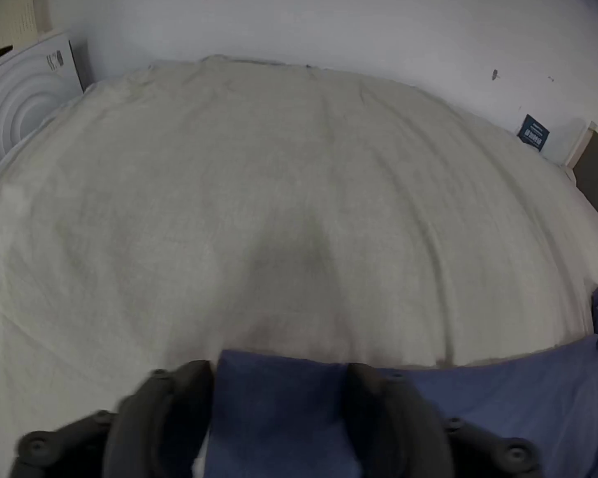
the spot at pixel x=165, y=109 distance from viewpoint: 28 cm
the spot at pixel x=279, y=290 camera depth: 13 cm
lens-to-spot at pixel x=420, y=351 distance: 11 cm
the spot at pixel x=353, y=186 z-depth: 19 cm
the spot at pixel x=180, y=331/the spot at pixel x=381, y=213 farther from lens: The spot at pixel x=381, y=213
